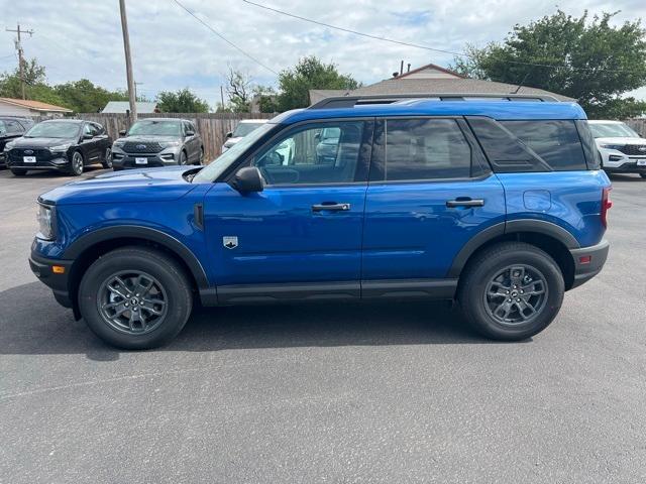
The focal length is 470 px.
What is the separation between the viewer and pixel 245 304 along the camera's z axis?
3.70 m

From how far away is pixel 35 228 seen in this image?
303 inches

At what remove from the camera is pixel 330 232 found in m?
3.53

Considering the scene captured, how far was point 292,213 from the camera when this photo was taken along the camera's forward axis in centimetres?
347

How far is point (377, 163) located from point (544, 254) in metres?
1.56

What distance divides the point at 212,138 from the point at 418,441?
64.9 ft

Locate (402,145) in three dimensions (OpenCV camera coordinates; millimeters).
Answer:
(621, -755, 3645)

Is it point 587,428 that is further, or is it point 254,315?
point 254,315

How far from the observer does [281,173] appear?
3607 millimetres

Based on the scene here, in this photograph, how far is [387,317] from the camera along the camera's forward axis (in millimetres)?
4340

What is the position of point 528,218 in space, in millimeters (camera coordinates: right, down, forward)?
(1608, -186, 3643)

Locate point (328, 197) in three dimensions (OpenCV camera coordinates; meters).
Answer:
(0.04, -0.34, 3.50)

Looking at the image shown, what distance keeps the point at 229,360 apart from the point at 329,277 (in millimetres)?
985

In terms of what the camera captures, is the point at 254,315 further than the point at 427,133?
Yes

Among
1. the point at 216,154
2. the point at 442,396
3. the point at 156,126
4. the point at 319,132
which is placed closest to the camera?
the point at 442,396

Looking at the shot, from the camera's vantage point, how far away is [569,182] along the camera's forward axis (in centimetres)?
367

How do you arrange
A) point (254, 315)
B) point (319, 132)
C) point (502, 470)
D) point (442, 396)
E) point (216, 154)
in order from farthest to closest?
point (216, 154) > point (254, 315) > point (319, 132) > point (442, 396) > point (502, 470)

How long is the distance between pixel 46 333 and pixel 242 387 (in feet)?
6.44

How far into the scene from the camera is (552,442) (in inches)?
102

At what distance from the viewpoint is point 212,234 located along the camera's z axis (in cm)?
349

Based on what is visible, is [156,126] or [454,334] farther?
[156,126]

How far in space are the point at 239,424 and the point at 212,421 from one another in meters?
0.17

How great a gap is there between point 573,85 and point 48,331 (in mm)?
34555
